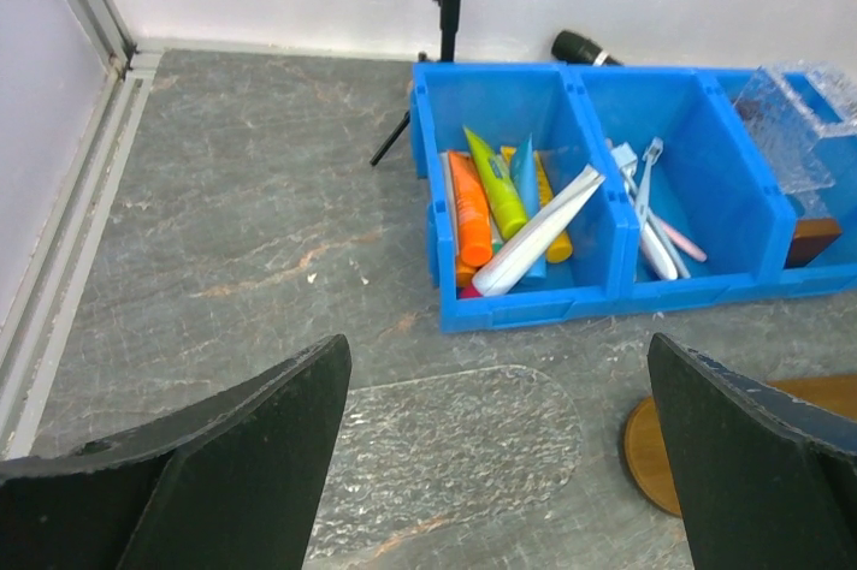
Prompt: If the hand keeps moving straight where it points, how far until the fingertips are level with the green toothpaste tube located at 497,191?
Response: approximately 11.4 in

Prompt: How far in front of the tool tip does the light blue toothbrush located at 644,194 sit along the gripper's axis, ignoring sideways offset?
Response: approximately 12.8 in

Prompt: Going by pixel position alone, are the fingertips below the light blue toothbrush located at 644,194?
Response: yes

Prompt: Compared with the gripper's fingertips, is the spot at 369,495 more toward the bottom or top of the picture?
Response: bottom

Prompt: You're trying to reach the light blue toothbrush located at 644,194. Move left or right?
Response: right

